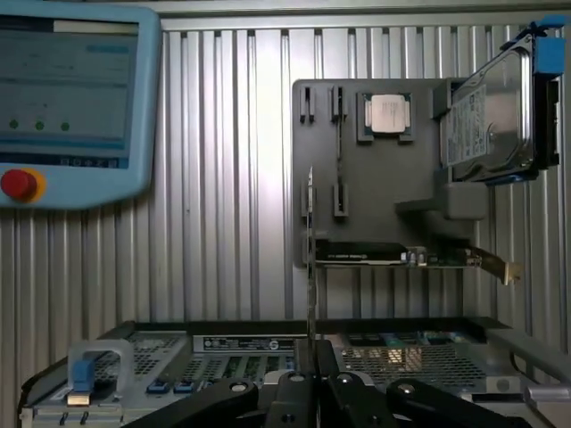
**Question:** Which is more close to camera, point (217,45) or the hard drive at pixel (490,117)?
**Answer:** the hard drive at pixel (490,117)

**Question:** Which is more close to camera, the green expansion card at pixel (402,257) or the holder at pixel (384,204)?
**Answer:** the green expansion card

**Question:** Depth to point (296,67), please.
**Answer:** about 16.2 inches

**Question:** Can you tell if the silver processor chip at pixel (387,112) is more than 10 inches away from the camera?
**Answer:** yes

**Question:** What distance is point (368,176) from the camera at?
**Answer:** about 15.8 inches

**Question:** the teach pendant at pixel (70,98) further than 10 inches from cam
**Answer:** yes

